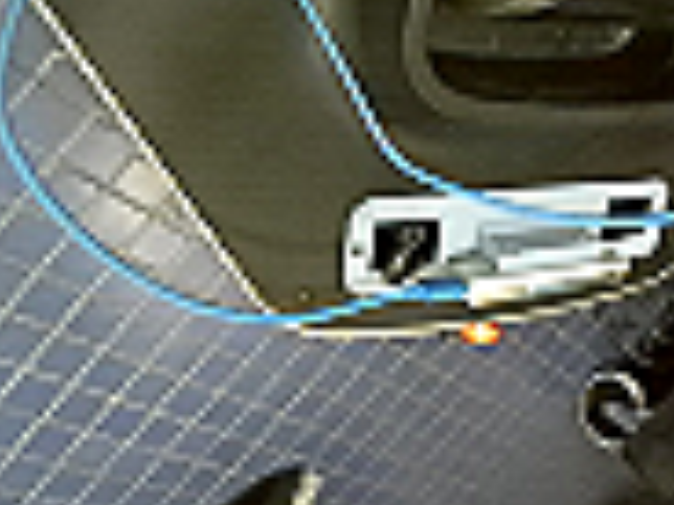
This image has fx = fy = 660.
1. Work out how much farther the spot at pixel (494,464) lies from the camera than the spot at pixel (633,120) does.
(a) 795 millimetres
(b) 2980 millimetres
(c) 1540 millimetres
(d) 5769 millimetres
a
2. Say the depth of the spot at pixel (25,501).
(a) 208 millimetres
(b) 401 millimetres
(c) 1491 millimetres
(d) 773 millimetres
d
3. At what distance from the camera does the spot at pixel (157,413) appear?
(a) 1330 millimetres
(b) 779 millimetres
b
4. The spot at pixel (216,289) is further than the spot at pixel (523,193) by how much?
(a) 363 millimetres
(b) 641 millimetres
(c) 206 millimetres
a
5. Is distance camera to the spot at pixel (457,420) smaller than 590 millimetres?
(a) Yes
(b) No
b
